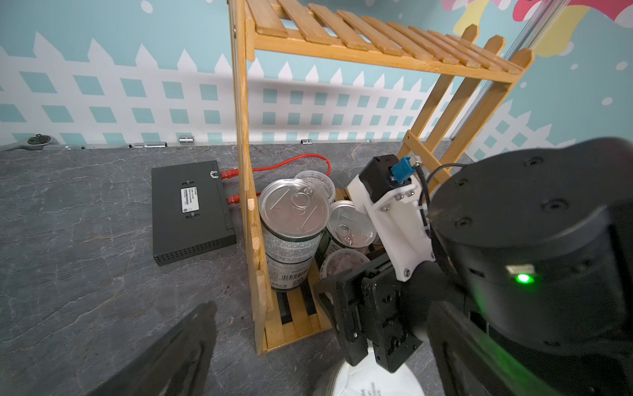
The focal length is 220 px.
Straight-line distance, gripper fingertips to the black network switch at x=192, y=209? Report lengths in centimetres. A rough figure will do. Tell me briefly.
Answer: Looks like 30 cm.
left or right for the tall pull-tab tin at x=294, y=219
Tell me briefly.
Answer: My answer: left.
